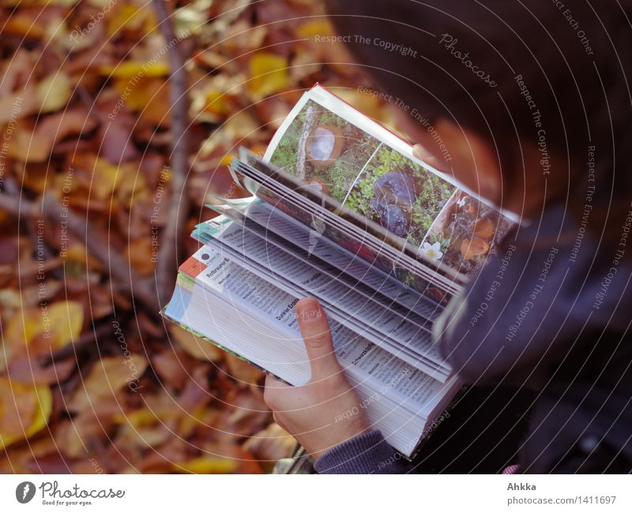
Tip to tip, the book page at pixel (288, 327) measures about 17.9 cm.
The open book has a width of 21.0 cm.
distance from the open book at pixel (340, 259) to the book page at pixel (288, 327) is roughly 5.7 cm
